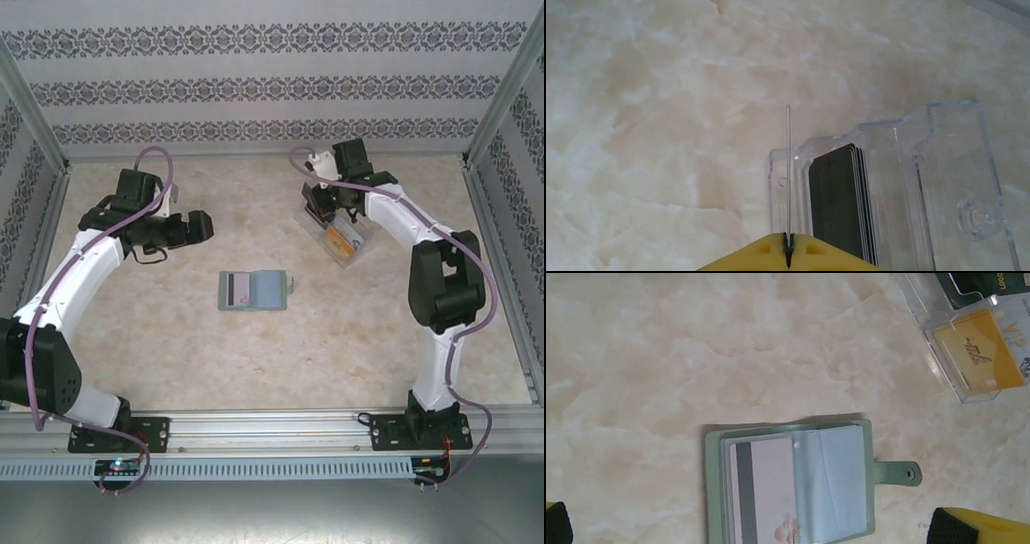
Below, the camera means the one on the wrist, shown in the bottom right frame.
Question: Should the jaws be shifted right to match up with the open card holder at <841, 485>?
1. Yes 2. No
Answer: 1

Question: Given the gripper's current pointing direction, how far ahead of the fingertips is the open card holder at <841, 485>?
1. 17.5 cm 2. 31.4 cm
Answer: 1

